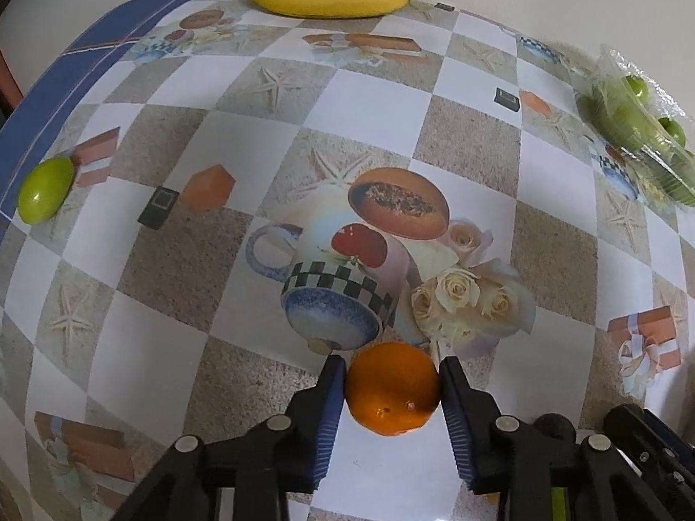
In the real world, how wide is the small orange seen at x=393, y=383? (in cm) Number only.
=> 3.5
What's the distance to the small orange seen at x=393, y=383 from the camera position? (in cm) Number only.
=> 10.6
